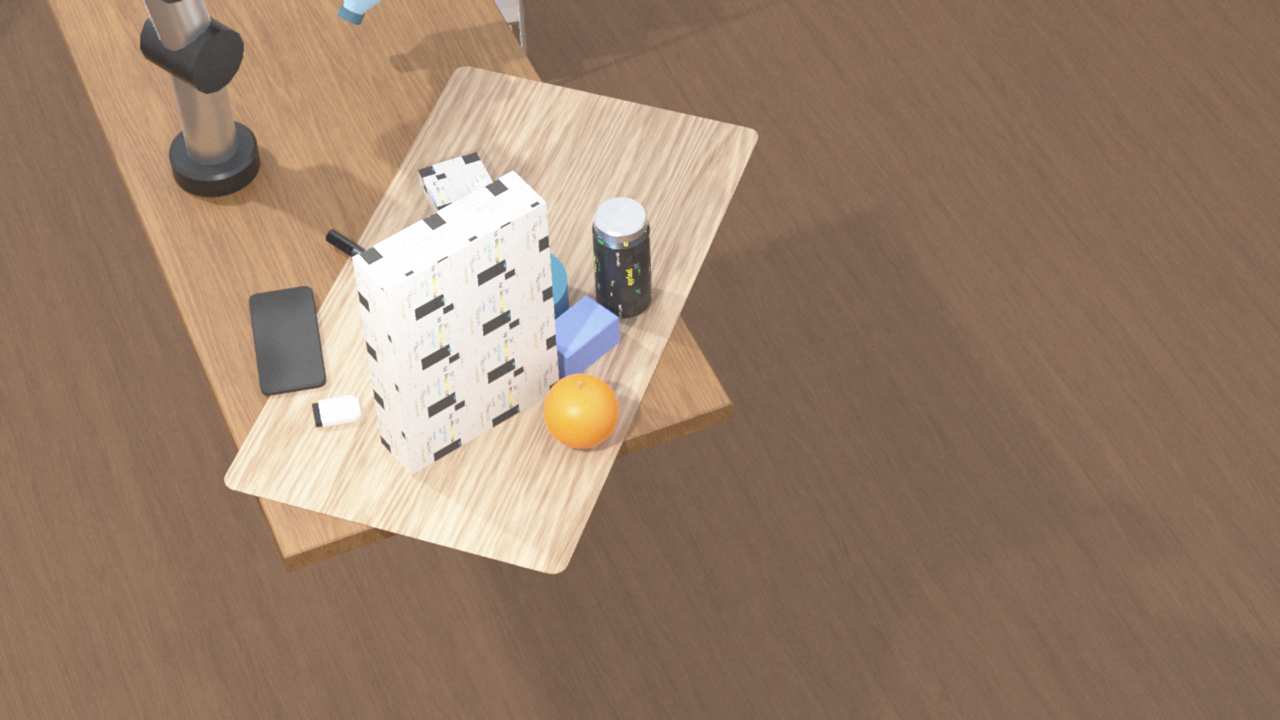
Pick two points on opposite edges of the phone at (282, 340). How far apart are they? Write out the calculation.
Actual size ≈ 7.2 cm
Opposite edges: (254, 345), (319, 335)
Size in the image = √((319 - 254)² + (345 - 335)²) = 66 px
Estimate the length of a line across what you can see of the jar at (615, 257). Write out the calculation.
Actual size ≈ 6.0 cm
Opposite edges: (594, 258), (650, 256)
Size in the image = √((650 - 594)² + (258 - 256)²) = 56 px
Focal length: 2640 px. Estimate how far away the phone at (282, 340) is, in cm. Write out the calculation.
Distance = focal length × actual size / size in the image = 2640 × 7.2 / 66 = 288.0 cm
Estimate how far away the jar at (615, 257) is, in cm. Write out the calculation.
Distance = focal length × actual size / size in the image = 2640 × 6.0 / 56 = 282.9 cm
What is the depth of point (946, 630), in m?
3.683
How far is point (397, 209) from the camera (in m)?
3.028
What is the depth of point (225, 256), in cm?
298.7
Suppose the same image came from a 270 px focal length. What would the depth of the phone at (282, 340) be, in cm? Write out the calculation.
Distance = focal length × actual size / size in the image = 270 × 7.2 / 66 = 29.5 cm
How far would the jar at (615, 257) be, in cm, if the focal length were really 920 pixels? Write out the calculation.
Distance = focal length × actual size / size in the image = 920 × 6.0 / 56 = 98.6 cm
